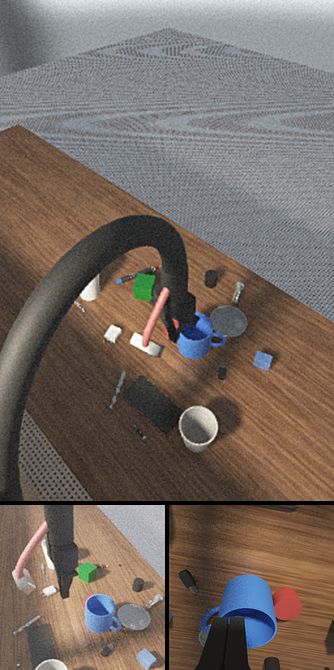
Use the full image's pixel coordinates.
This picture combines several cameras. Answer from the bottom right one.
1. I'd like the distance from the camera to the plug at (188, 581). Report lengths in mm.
265 millimeters or so.
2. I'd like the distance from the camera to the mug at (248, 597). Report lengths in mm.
221 millimeters or so.
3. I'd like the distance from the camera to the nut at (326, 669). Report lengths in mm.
426 millimeters or so.
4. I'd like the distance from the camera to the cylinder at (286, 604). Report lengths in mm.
272 millimeters or so.
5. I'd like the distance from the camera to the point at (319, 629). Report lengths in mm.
349 millimeters or so.
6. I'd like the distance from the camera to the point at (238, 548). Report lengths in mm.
247 millimeters or so.
